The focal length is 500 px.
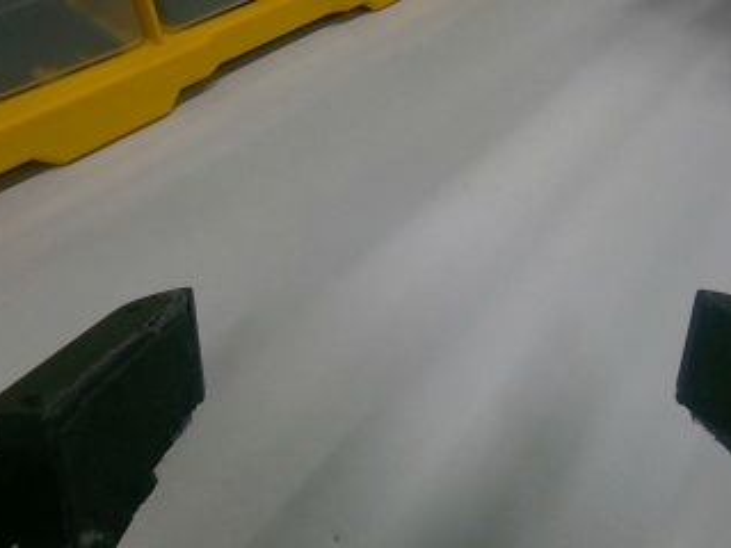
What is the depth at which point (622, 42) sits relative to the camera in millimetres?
282

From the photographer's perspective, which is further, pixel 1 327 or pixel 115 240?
pixel 115 240

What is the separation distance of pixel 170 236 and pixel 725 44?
329mm

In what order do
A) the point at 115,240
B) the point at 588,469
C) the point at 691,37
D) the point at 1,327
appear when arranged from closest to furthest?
the point at 588,469 → the point at 1,327 → the point at 115,240 → the point at 691,37

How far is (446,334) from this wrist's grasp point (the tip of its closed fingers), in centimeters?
4.4

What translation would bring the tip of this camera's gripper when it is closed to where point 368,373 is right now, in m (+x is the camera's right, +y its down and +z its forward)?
(-0.016, 0.023, 0.033)

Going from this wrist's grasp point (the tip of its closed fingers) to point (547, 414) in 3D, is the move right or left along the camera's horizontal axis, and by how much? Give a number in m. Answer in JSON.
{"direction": "right", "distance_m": 0.034}

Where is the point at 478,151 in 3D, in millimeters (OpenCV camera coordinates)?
(49, -53, 212)

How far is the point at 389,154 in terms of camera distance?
0.689 ft

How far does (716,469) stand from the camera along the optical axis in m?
0.127

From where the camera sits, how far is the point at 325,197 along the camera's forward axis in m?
0.192

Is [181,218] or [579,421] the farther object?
[181,218]

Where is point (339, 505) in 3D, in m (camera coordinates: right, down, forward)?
(-0.006, 0.057, 0.122)

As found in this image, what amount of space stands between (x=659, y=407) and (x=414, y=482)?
75 mm

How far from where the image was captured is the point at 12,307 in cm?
15.7

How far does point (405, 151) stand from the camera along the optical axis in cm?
21.1

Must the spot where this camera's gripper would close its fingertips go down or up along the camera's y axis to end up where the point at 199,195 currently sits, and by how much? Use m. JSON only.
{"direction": "up", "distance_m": 0.036}

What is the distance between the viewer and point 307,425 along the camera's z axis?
0.135 m

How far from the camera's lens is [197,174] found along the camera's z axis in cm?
19.8

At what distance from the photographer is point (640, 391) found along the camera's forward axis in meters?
0.141

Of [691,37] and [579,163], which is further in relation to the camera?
[691,37]

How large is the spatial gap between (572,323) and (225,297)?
0.112m

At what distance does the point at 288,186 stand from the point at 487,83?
12.3 cm

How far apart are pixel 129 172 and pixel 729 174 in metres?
0.251

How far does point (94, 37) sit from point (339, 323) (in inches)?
5.77

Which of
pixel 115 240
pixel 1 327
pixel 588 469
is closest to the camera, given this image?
pixel 588 469

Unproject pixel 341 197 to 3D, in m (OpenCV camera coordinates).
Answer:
(-0.009, -0.030, 0.192)
